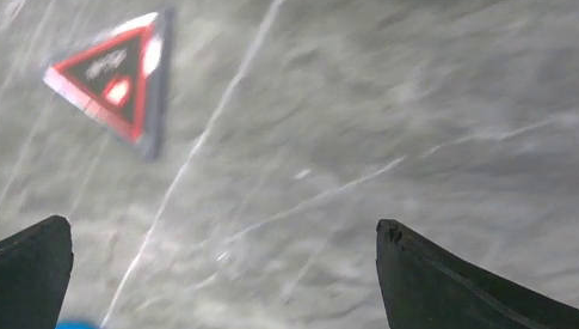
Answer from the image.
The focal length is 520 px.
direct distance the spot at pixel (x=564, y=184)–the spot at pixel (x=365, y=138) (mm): 89
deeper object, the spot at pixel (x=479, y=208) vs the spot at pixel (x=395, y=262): spot at pixel (x=479, y=208)
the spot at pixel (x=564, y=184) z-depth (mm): 241
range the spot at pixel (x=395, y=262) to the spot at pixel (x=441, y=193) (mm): 121
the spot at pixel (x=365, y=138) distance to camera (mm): 240
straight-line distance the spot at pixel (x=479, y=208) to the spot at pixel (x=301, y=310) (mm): 96
